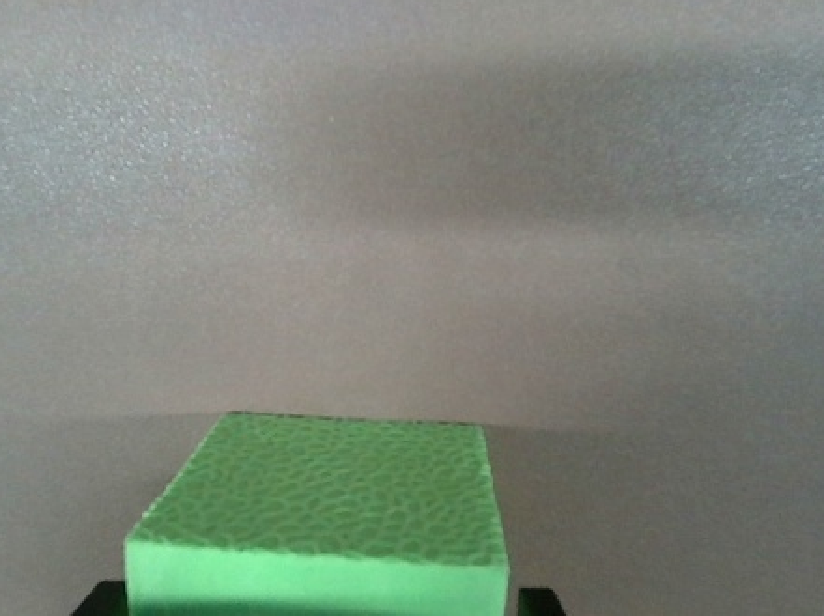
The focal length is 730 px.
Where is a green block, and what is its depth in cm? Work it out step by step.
Location: (318, 564)
Endpoints: (129, 605), (503, 605)
Size in the image = 503 - 129 = 374 px
Actual size ≈ 6.0 cm
Depth = focal length * actual size / size in the image = 730 * 6.0 / 374 = 11.7 cm
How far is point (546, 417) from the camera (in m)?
0.169
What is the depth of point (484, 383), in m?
0.168
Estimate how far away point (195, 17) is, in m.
0.149
